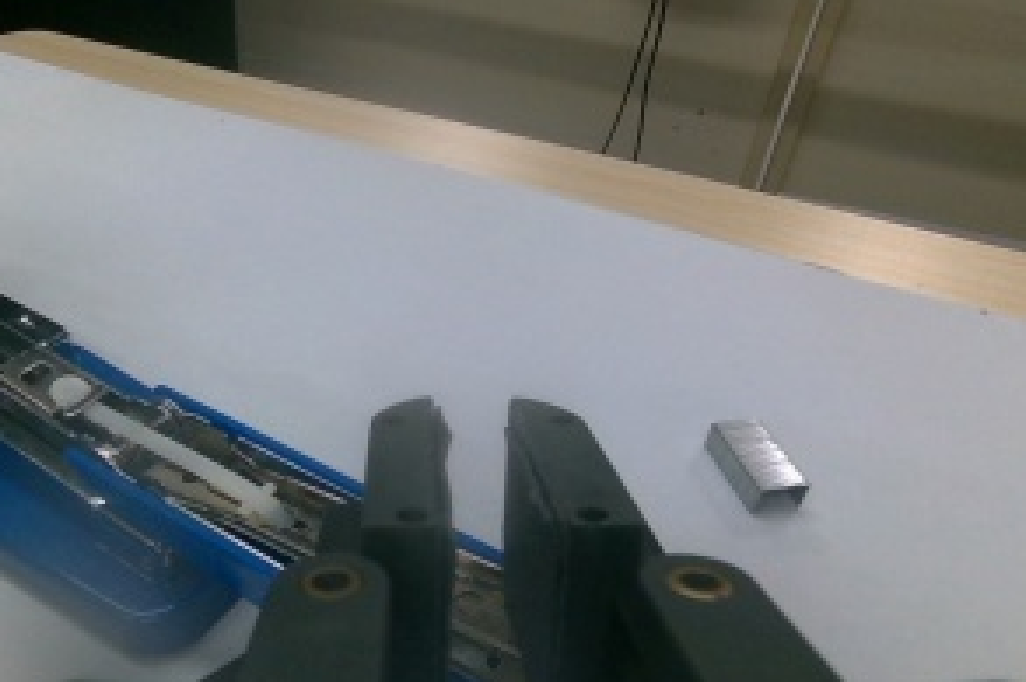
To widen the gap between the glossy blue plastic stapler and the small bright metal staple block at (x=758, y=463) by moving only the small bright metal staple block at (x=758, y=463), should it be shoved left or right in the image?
right
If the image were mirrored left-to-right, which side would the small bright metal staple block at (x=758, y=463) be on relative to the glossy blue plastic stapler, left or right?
left
